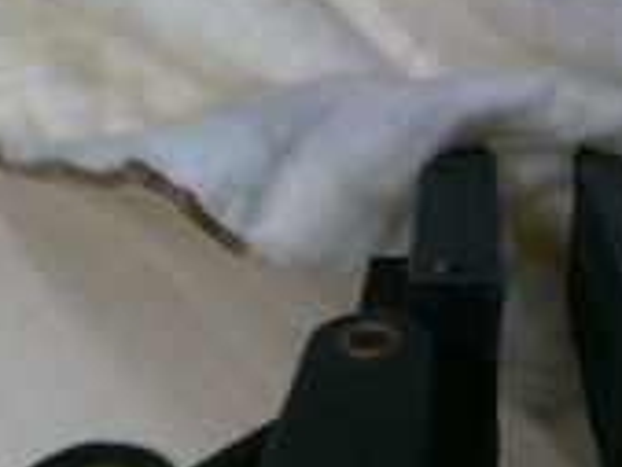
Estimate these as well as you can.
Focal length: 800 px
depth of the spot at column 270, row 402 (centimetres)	12.4
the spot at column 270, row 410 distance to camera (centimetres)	12.4
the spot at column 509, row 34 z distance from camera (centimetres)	11.5
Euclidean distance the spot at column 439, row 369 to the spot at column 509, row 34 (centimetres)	6.1
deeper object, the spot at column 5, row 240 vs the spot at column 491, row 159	spot at column 5, row 240
